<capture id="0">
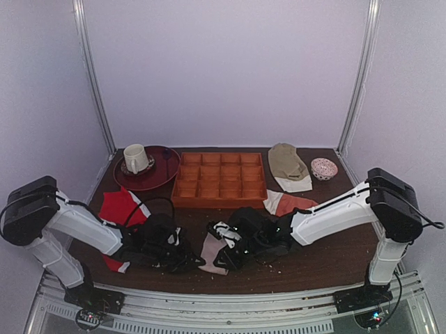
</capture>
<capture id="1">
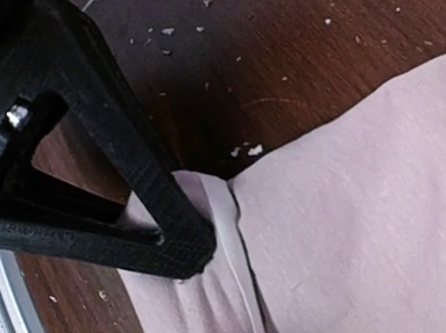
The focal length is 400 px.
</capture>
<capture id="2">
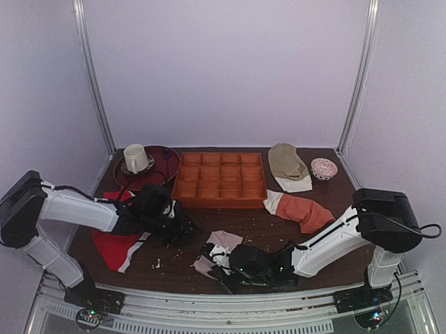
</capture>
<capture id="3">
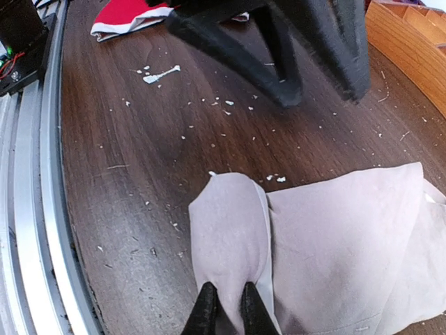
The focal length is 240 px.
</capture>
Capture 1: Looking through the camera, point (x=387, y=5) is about 4.6 in away.
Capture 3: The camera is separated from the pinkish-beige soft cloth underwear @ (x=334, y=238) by 4.0 in.
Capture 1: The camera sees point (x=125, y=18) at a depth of 6.7 in.
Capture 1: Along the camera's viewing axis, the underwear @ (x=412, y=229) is 3.8 in out.
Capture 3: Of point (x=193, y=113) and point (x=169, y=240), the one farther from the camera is point (x=193, y=113).
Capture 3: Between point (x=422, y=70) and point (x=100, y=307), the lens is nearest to point (x=100, y=307).
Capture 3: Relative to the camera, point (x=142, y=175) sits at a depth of 5.4 in.
